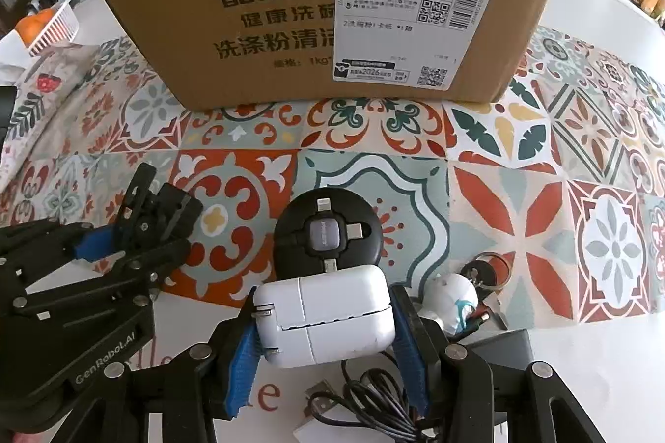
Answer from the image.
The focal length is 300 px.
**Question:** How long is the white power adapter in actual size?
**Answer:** 4.2 centimetres

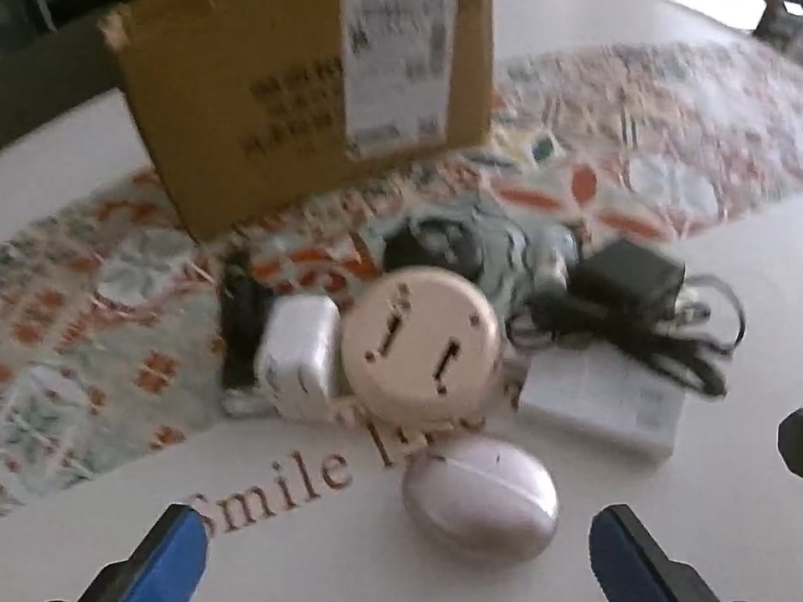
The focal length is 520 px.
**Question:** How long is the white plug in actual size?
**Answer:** 5.7 centimetres

